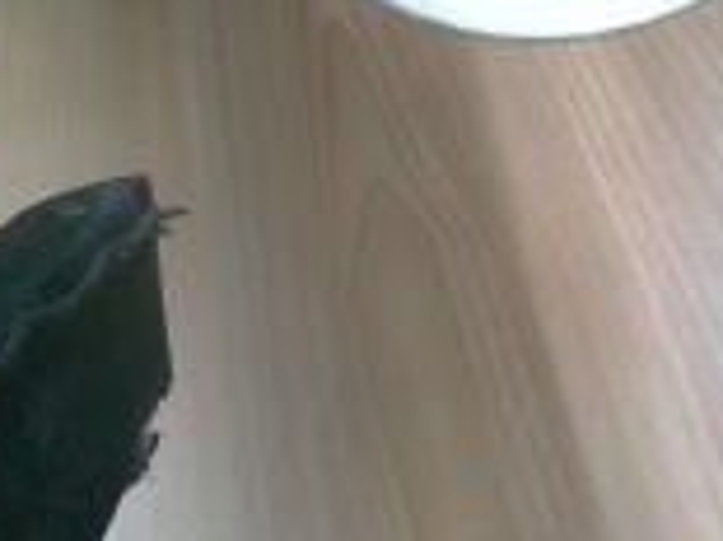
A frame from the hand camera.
depth from camera for point x=207, y=272
Use a full sentence.
The distance from the camera to point x=207, y=272 is 25 centimeters.

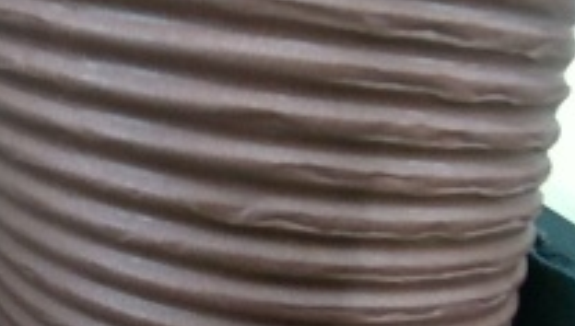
depth from camera for point x=277, y=48
Use a full sentence.
The distance from the camera to point x=277, y=48 is 5 centimeters.

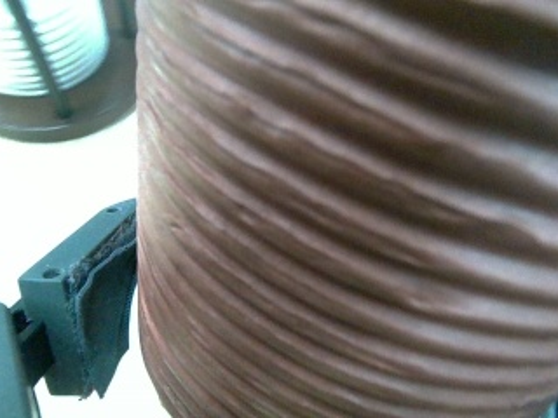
depth from camera for point x=49, y=86
Use a full sentence.
The distance from the camera to point x=49, y=86 is 17 centimeters.

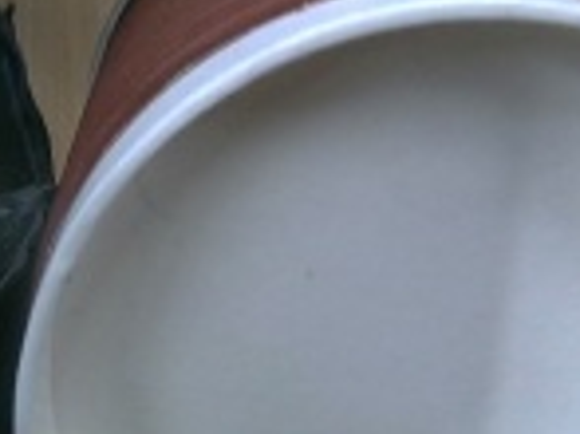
depth from camera for point x=211, y=21
Use a full sentence.
The distance from the camera to point x=211, y=21 is 7 centimeters.

